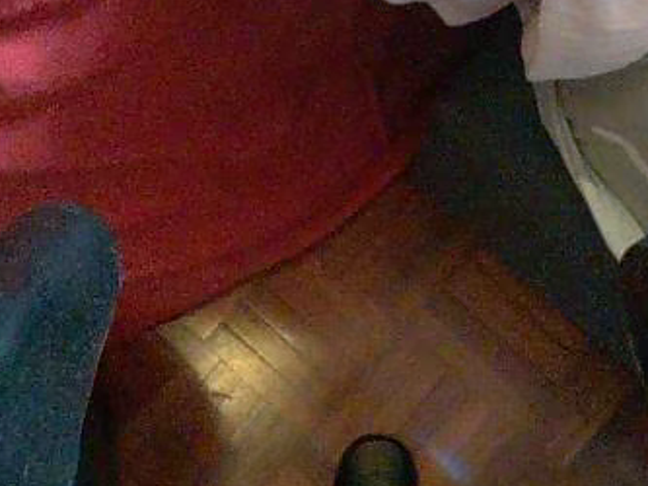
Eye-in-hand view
### Hey, which is nearer the camera, pixel (386, 251) or pixel (271, 214)?
pixel (271, 214)

### Which is farther from the spot the photo was taken from, pixel (351, 119) or pixel (178, 323)?
pixel (178, 323)

### If I'm looking through this camera, how far away is the wooden floor at (273, 391)? Give it in centimetres. Leave out the unit.
66.7

